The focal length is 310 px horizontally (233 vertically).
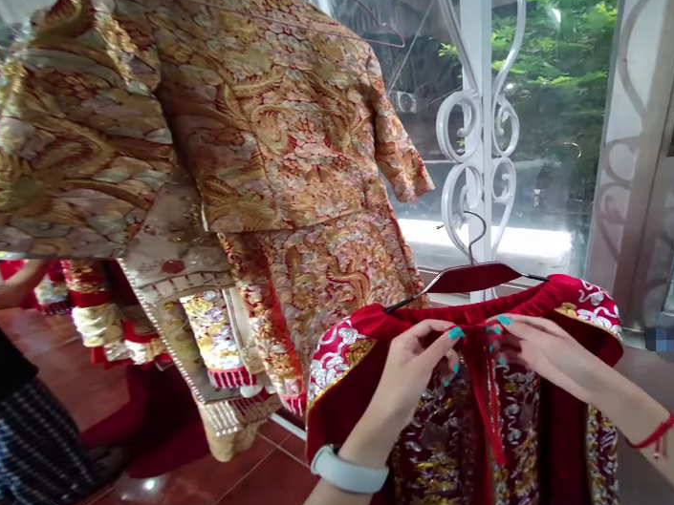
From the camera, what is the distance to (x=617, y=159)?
1.345ft

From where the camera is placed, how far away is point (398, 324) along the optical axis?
1.226 ft

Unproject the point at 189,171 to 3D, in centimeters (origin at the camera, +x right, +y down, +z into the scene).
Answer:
(-19.4, -15.4, 49.4)

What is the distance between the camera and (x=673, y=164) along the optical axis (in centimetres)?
35.5

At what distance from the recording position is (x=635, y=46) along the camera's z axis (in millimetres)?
309

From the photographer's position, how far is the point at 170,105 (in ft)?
1.364

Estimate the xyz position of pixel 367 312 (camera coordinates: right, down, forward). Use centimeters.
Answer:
(3.9, 9.2, 37.8)

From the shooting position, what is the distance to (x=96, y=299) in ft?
2.318

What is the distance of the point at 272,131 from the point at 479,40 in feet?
1.050

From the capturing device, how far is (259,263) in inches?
22.00

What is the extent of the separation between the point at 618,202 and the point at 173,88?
0.719 meters

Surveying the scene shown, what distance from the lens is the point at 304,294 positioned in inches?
23.78

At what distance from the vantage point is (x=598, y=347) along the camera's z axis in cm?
35.8

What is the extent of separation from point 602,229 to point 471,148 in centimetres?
43.6

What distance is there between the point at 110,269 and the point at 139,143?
0.404 meters

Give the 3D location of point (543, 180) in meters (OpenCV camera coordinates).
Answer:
(0.425, -0.199, 0.535)

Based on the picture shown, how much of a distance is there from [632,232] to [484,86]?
48.4 cm
